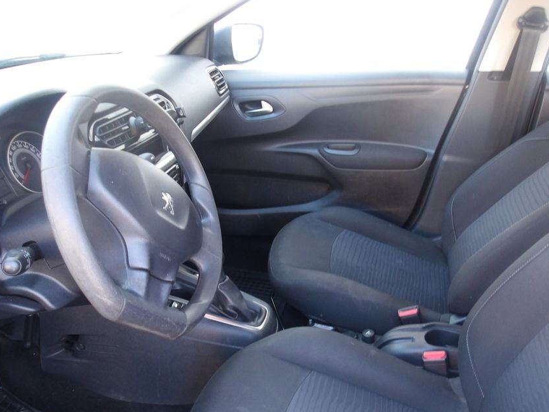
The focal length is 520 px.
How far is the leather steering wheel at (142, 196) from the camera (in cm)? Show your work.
Endpoints: (93, 85), (172, 339)
Real span ≈ 39.2 cm
Span in the image = √((172 - 93)² + (339 - 85)²) = 266 px
Depth = focal length · real span / span in the image = 520 · 39.2 / 266 = 76.6 cm
